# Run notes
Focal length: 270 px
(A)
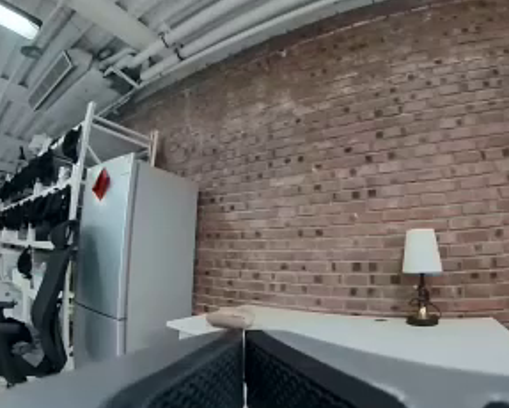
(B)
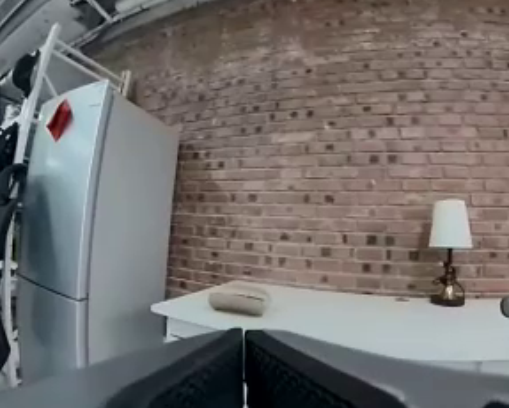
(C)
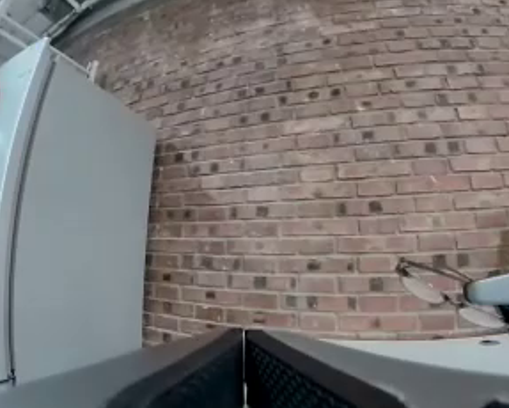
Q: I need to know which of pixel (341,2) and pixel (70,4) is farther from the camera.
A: Depth comparison of pixel (341,2) and pixel (70,4): the farther is pixel (70,4).
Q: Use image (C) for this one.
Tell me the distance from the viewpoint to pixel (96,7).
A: Seen from the camera, pixel (96,7) lies at a depth of 1.50m.
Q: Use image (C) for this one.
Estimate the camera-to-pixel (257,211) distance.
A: Pixel (257,211) has a depth from the camera of 0.89m.
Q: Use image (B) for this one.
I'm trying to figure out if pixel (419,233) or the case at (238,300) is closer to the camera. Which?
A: For pixel (419,233) versus the case at (238,300), closer to the camera is the case at (238,300).
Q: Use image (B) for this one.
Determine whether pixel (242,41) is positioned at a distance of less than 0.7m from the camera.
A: no
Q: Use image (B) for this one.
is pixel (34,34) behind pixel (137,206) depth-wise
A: yes
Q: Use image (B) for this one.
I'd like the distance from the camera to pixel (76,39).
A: Seen from the camera, pixel (76,39) lies at a depth of 1.79m.
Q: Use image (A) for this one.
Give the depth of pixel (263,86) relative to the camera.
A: From where the picture was taken, pixel (263,86) is about 1.70m away.
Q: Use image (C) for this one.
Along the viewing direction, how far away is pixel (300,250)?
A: The camera sees pixel (300,250) at a depth of 0.83m.
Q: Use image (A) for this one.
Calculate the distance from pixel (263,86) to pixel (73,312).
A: The vector from pixel (263,86) to pixel (73,312) has a length of 1.89m.
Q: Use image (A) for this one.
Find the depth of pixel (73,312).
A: Pixel (73,312) has a depth from the camera of 1.35m.
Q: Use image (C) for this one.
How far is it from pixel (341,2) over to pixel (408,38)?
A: The distance of pixel (341,2) from pixel (408,38) is about 0.33m.
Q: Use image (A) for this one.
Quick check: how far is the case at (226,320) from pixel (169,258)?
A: In the real scene, the case at (226,320) and pixel (169,258) are separated by 0.65m, point to point.
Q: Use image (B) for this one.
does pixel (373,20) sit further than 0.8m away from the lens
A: yes
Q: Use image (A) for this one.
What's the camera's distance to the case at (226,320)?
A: The camera sees the case at (226,320) at a depth of 0.93m.
